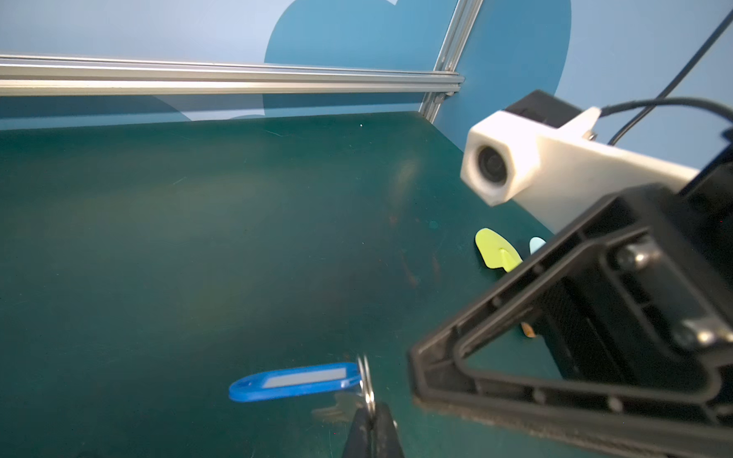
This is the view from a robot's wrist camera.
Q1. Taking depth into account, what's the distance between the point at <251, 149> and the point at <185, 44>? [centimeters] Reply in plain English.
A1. Estimated: 14.2 cm.

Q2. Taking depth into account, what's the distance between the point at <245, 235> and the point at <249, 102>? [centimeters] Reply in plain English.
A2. Estimated: 26.4 cm.

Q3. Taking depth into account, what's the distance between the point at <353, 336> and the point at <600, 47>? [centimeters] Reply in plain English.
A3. Estimated: 56.5 cm.

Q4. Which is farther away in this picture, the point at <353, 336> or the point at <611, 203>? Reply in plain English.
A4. It's the point at <353, 336>.

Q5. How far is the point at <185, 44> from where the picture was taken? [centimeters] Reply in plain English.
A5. That's 40.6 cm.

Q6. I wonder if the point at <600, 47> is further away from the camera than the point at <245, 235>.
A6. Yes.

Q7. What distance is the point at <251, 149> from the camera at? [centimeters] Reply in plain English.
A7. It's about 45.0 cm away.

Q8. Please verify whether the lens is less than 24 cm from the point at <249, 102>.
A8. No.

